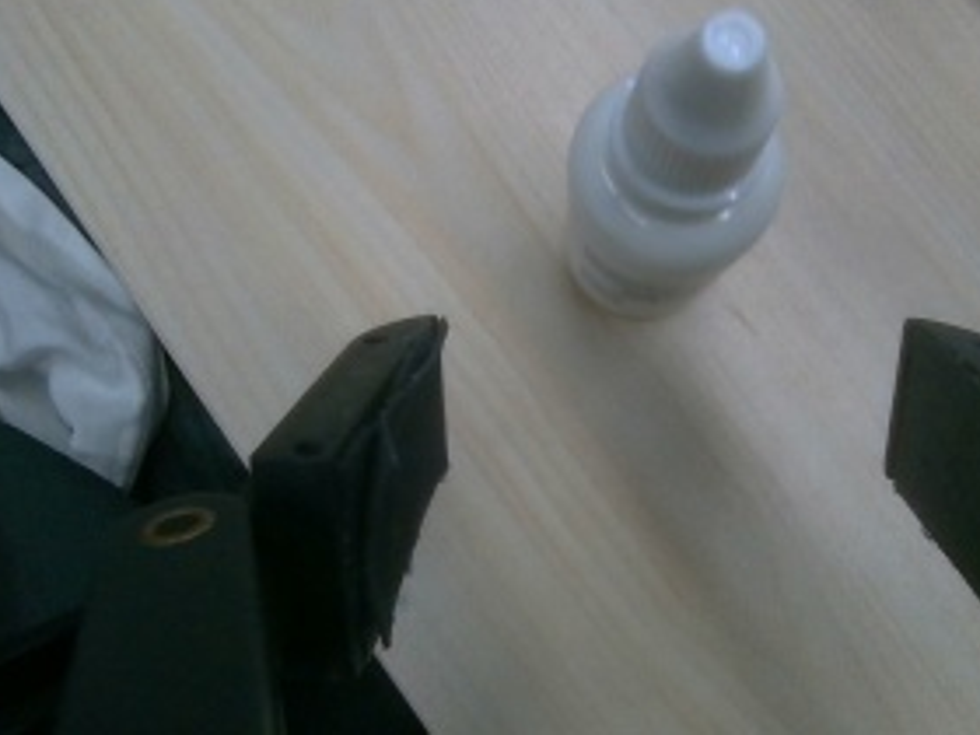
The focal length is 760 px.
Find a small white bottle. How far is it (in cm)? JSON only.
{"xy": [673, 152], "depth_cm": 8.6}
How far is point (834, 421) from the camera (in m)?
0.152
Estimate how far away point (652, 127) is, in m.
0.085
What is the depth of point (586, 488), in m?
0.148
